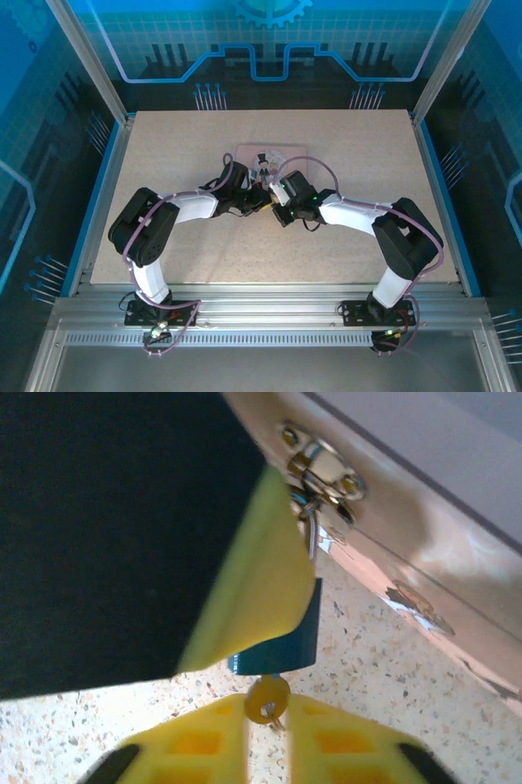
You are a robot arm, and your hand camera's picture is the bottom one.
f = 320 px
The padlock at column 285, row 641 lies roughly 25 mm from the fingertips.
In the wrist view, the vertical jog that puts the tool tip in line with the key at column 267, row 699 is 2 mm up.
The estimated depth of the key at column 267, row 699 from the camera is 94 mm.
